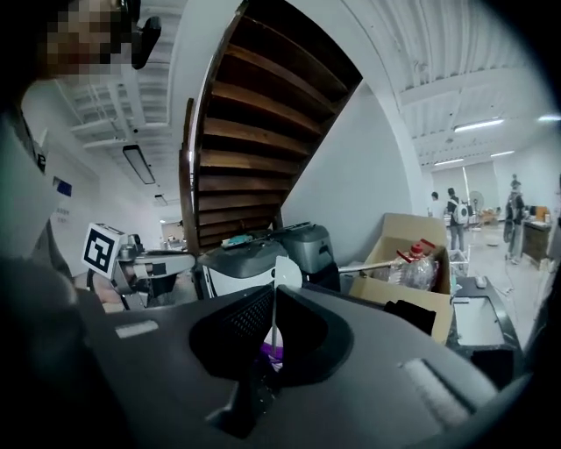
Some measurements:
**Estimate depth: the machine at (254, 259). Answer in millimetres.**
It's about 688mm away.

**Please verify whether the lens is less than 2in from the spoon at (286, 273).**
no

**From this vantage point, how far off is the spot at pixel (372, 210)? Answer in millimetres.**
Roughly 1135mm.

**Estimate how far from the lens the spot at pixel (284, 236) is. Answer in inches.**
It's 48.7in away.

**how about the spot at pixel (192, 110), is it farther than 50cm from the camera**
yes

